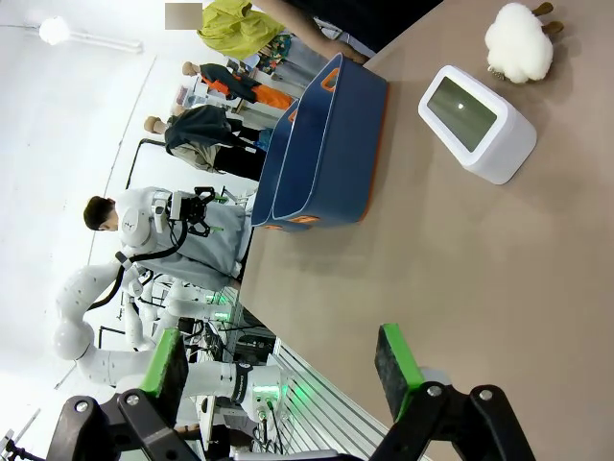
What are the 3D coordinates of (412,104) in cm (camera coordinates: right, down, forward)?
(15.0, -19.1, 46.0)

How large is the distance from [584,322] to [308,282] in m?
0.518

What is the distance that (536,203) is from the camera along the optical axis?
24.4 cm

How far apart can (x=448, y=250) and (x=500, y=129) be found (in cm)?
14.0

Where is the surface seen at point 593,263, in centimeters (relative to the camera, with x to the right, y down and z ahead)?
(20.1, 1.9, 18.5)

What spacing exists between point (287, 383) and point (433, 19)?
100.3 centimetres

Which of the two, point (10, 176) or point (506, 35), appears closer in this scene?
point (506, 35)

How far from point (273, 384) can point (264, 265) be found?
0.377 m

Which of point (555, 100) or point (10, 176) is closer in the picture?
point (555, 100)

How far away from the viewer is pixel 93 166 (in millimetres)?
4046

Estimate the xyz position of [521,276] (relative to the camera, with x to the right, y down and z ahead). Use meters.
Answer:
(0.175, 0.032, 0.245)

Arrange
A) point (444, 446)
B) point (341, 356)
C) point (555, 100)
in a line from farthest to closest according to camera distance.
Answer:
point (341, 356)
point (444, 446)
point (555, 100)

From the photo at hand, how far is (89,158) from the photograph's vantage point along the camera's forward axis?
400.3 cm

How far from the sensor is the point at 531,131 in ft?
0.803

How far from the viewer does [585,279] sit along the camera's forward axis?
7.43 inches

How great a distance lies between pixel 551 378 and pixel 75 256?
5104 millimetres

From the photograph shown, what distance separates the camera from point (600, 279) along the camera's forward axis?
17.7 centimetres

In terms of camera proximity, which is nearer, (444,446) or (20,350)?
(444,446)

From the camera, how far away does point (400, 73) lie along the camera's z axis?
0.509 metres

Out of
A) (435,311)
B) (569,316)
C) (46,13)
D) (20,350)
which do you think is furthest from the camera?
(20,350)

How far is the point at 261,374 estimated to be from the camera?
1.027 meters

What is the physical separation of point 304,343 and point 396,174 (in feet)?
1.124

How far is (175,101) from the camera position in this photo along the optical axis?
4439 mm
